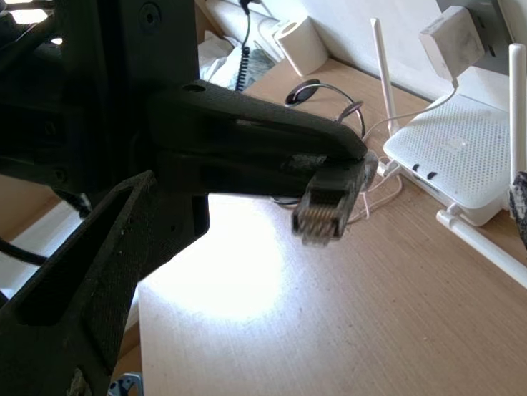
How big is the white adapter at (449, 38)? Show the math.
Actual size ≈ 5.9 cm
Endpoints: (434, 21), (472, 64)
Apparent size = √((472 − 434)² + (64 − 21)²) = 57 px
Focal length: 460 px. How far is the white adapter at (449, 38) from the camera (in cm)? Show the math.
Distance from the camera = focal length × actual size ÷ apparent size = 460 × 5.9 ÷ 57 = 47.6 cm
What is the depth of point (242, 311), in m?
0.591
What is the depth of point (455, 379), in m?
0.381
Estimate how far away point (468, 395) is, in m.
0.367
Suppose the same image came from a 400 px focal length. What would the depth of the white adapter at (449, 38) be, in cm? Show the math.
Distance from the camera = focal length × actual size ÷ apparent size = 400 × 5.9 ÷ 57 = 41.4 cm
